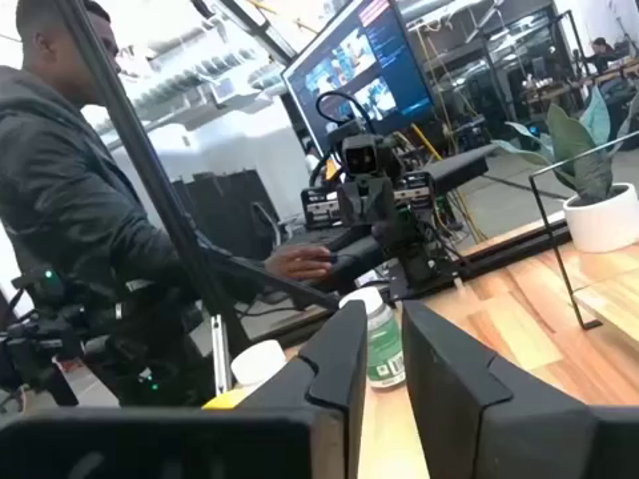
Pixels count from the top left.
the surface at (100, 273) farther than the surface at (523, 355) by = 0.3m
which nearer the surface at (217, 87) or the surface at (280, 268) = The surface at (280, 268)
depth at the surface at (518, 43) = 4.2m
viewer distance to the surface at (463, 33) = 4.3m
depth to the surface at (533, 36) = 4.1m
